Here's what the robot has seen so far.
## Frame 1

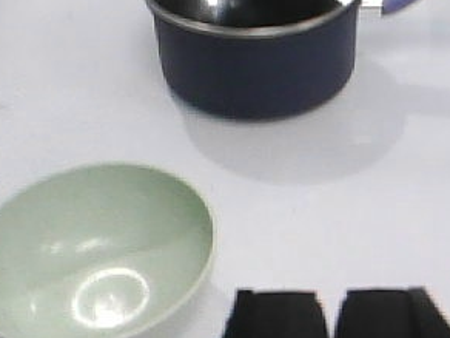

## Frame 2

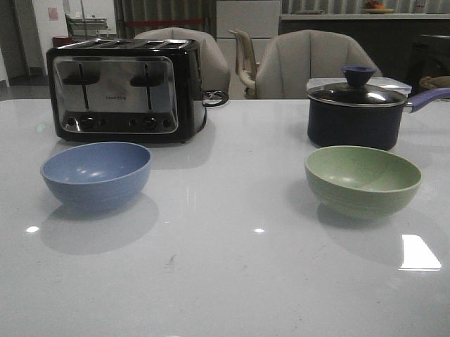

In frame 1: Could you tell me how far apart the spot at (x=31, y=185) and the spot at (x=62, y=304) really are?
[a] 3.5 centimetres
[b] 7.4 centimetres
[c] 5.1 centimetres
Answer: [b] 7.4 centimetres
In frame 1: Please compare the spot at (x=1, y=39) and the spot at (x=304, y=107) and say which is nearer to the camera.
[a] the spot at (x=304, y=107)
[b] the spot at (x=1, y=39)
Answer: [a] the spot at (x=304, y=107)
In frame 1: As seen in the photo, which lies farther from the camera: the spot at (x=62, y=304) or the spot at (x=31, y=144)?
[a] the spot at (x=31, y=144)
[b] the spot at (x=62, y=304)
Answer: [a] the spot at (x=31, y=144)
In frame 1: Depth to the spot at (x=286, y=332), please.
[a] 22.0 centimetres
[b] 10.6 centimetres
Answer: [b] 10.6 centimetres
